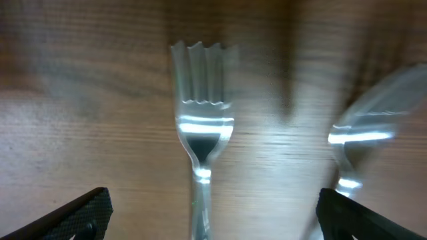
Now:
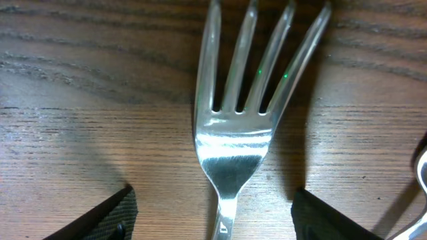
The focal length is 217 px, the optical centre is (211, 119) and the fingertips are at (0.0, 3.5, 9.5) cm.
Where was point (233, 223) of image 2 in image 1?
[210, 191]
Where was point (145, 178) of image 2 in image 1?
[144, 152]
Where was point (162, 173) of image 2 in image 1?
[157, 148]
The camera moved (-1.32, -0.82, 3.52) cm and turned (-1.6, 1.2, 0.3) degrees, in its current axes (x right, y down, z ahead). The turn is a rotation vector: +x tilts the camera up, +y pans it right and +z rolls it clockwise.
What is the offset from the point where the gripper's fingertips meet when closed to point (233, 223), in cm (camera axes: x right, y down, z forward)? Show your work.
In image 1: (210, 191)
Lens distortion: small
Corrected for the turn = (210, 191) rotated by (1.6, -1.2, -0.3) degrees = (206, 184)
Disparity in y = 184 - 223 = -39 px
Pixels from centre = 184 - 119 = 65 px
Depth = (focal length * move down - pixels from centre * move ahead) / disparity = (217 * (-0.82) - 65 * 3.52) / (-39) = (-177.94 - 228.8) / (-39) = -406.74 / (-39) = 10.4 cm
Right of the camera = (x - centre x) * depth / focal length = (233 - 211) * 10.4 / 217 = 1.1 cm
Down from the camera = (y - centre y) * depth / focal length = (223 - 119) * 10.4 / 217 = 5.0 cm
Offset = (right, down, depth) - fingertips = (1.1, 5.0, 10.4) - (0.0, 3.5, 9.5) = (1.1, 1.5, 0.9) cm
Between the fingers? maybe
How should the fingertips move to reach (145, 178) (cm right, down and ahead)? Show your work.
In image 1: (144, 152)
Lens distortion: small
Corrected for the turn = (144, 152) rotated by (1.6, -1.2, -0.3) degrees = (139, 146)
Disparity in y = 146 - 178 = -32 px
Pixels from centre = 146 - 119 = 27 px
Depth = (focal length * move down - pixels from centre * move ahead) / disparity = (217 * (-0.82) - 27 * 3.52) / (-32) = (-177.94 - 95.04) / (-32) = -272.98 / (-32) = 8.5 cm
Right of the camera = (x - centre x) * depth / focal length = (145 - 211) * 8.5 / 217 = -2.6 cm
Down from the camera = (y - centre y) * depth / focal length = (178 - 119) * 8.5 / 217 = 2.3 cm
Offset = (right, down, depth) - fingertips = (-2.6, 2.3, 8.5) - (0.0, 3.5, 9.5) = (-2.6, -1.2, -1.0) cm
Between the fingers? maybe
